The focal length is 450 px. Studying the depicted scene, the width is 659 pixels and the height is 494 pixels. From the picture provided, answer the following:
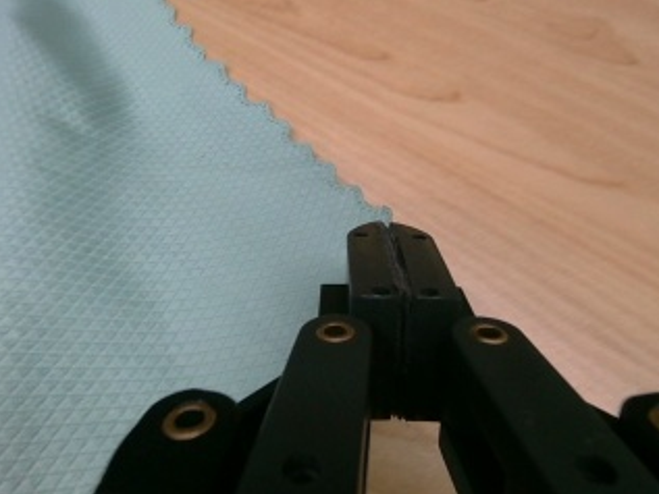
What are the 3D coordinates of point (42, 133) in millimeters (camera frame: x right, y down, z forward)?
(-95, -38, 154)

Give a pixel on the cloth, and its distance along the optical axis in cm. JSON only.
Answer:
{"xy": [119, 256], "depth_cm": 13.7}

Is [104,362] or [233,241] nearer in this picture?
[104,362]

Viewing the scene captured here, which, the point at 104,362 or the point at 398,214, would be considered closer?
the point at 104,362

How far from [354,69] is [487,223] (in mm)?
80

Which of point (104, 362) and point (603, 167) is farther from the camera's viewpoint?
point (603, 167)

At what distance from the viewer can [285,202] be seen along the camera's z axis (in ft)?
0.481

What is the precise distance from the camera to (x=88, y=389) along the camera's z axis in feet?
0.322

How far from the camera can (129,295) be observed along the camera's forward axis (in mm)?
131

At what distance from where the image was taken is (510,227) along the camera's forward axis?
143 millimetres

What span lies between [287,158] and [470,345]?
0.104 metres

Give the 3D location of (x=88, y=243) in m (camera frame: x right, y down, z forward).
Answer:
(-0.071, -0.001, 0.137)

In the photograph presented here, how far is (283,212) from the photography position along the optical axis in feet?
0.476

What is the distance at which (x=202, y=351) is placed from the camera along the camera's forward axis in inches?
4.78

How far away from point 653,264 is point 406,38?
0.124 meters

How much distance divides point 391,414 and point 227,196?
92 mm

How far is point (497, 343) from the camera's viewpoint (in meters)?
0.069

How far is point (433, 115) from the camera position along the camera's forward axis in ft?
0.539
